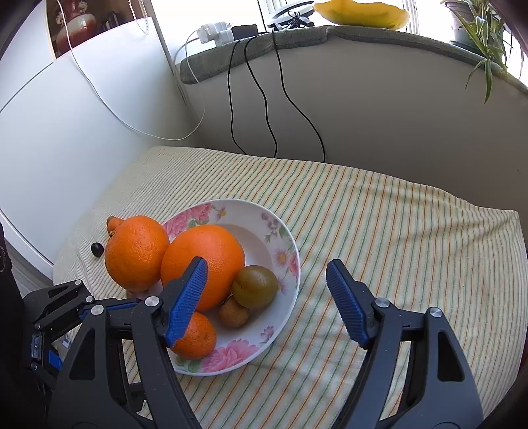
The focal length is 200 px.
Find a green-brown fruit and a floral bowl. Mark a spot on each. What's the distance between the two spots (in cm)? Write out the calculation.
Green-brown fruit: at (254, 286), depth ~ 13.3 cm
Floral bowl: at (290, 237), depth ~ 16.9 cm
Difference in the image plane ~ 4.1 cm
Depth difference = 16.9 - 13.3 = 3.6 cm
Distance = sqrt(difference in the image plane**2 + depth difference**2) = sqrt(4.1**2 + 3.6**2) = 5.5 cm
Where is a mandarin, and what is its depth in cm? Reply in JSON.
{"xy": [194, 336], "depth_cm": 11.3}
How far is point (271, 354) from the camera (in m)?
0.132
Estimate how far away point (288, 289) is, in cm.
14.0
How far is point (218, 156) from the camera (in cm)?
34.9
